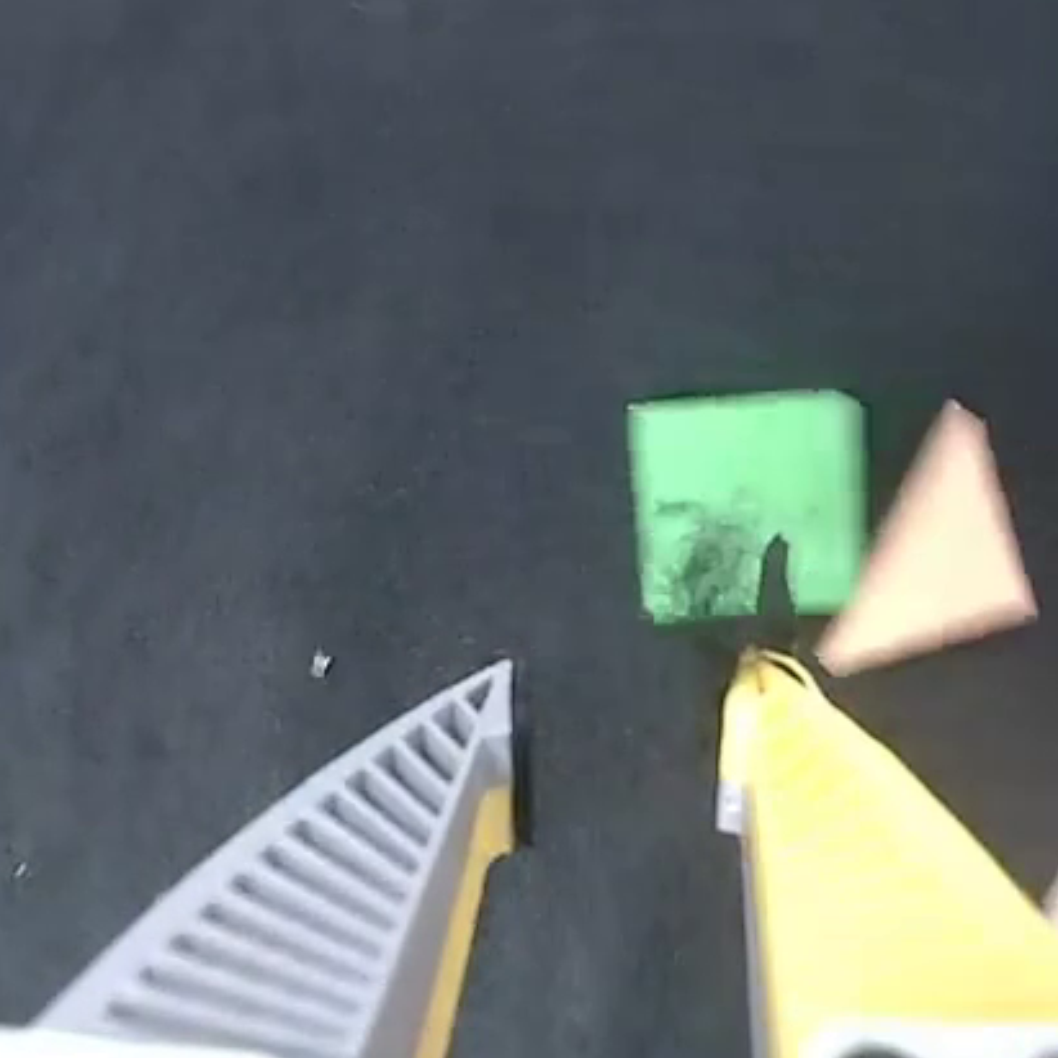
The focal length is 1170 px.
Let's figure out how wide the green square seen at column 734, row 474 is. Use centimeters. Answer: It's about 3.6 centimeters across.
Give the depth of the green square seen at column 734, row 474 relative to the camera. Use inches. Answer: Close to 7.3 inches.
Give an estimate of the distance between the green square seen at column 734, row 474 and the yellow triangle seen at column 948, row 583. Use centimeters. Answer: Around 3.8 centimeters.
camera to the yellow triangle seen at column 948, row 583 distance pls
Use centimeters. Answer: Depth: 18.8 centimeters.
